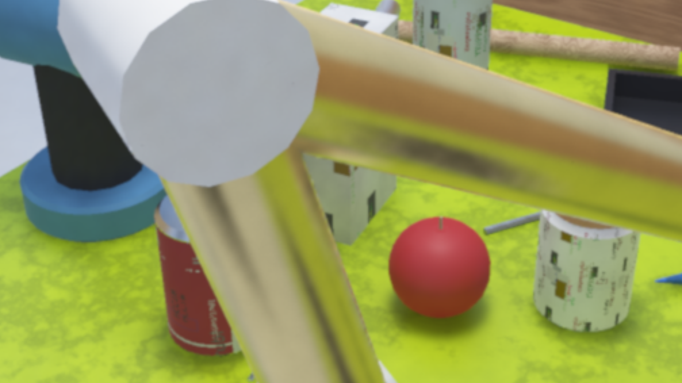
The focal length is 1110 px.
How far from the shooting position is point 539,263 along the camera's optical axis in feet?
2.685

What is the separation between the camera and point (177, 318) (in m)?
0.795

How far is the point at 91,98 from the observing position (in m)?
0.880

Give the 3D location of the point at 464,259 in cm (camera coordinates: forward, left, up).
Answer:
(80.0, -8.9, -4.9)

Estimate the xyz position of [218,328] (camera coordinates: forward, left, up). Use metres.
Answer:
(0.789, 0.087, -0.096)

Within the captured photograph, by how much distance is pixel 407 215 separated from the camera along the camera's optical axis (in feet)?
3.116

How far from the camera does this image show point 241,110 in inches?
14.24

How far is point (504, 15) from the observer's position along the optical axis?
1.277m

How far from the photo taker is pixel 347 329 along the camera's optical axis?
45.8 centimetres

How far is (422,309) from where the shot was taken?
2.669 feet

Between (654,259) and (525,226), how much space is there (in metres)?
0.108

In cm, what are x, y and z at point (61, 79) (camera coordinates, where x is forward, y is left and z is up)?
(86.9, 22.0, 8.8)

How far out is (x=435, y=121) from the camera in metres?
0.426
